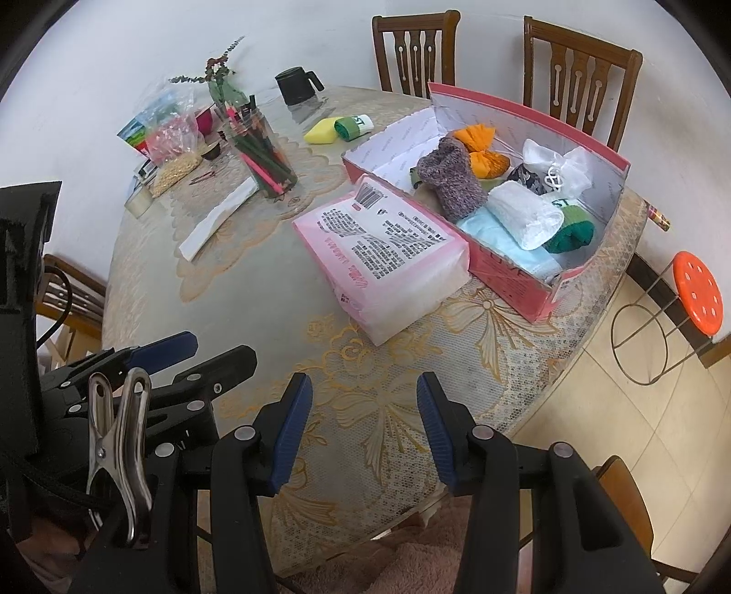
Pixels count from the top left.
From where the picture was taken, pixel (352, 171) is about 30.9 centimetres away.
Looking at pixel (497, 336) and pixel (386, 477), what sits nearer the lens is pixel (386, 477).
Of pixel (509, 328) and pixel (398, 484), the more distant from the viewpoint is pixel (509, 328).
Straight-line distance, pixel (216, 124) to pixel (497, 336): 114.2 centimetres.
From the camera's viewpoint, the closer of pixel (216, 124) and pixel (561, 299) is pixel (561, 299).
